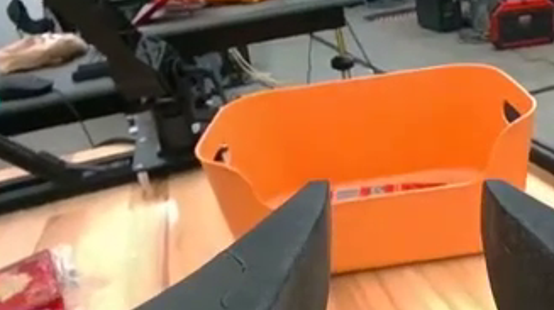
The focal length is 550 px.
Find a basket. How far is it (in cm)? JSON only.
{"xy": [365, 165], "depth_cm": 59.4}
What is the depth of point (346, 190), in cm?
58.3
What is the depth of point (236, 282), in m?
0.07
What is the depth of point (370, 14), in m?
5.88
